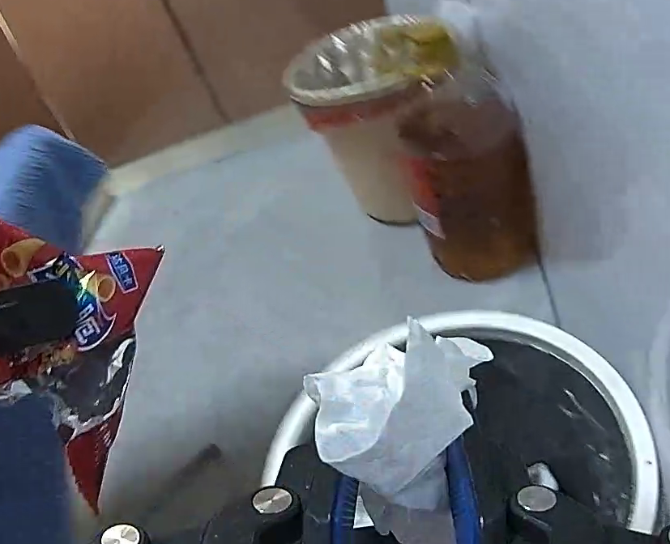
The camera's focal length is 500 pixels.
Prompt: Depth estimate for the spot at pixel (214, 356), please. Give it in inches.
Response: Approximately 30.7 inches.

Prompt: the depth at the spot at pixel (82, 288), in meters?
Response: 0.148 meters from the camera.

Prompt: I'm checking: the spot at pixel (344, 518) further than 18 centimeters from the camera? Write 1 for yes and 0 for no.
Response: 0

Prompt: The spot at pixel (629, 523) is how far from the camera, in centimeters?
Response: It's about 21.4 centimeters away.

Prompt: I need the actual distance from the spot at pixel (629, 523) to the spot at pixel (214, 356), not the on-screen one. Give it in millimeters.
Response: Approximately 668 millimeters.

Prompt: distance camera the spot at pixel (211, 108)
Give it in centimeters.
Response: It's about 111.6 centimeters away.

